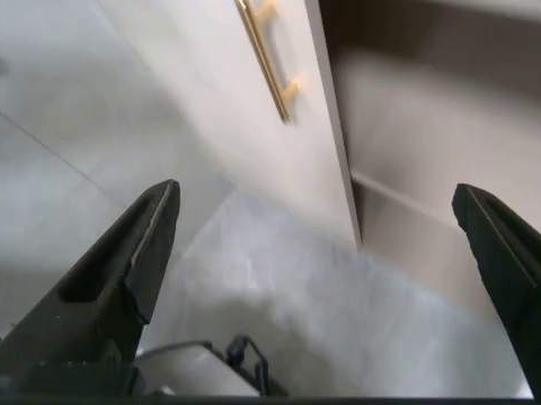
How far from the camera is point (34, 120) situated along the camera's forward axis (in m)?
0.613

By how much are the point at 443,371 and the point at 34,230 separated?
83.9cm

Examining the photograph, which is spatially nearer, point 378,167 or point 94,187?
point 378,167

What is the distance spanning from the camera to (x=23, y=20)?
53.9 centimetres

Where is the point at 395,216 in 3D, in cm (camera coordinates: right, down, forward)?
(26.0, 2.9, 75.5)

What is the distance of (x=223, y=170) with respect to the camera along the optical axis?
958 mm

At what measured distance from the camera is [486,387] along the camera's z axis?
68.7 cm

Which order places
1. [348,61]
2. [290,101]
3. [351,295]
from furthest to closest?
1. [351,295]
2. [348,61]
3. [290,101]

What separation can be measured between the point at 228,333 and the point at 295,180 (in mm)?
446

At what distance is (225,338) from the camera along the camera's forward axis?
90.2 cm

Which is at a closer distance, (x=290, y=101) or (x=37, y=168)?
(x=290, y=101)

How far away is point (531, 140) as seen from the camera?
0.468 meters

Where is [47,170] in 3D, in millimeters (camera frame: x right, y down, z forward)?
(-390, -57, 670)

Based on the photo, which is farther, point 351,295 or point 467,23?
point 351,295

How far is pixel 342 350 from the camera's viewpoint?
0.804 m

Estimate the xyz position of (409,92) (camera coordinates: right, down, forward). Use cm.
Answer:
(21.7, -17.1, 56.0)

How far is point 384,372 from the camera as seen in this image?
757mm

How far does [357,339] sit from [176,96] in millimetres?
637

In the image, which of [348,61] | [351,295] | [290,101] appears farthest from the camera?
[351,295]

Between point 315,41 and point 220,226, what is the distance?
0.743 m

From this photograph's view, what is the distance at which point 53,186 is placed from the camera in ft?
2.265

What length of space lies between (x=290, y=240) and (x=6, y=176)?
0.607m

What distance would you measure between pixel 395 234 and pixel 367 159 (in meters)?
0.278
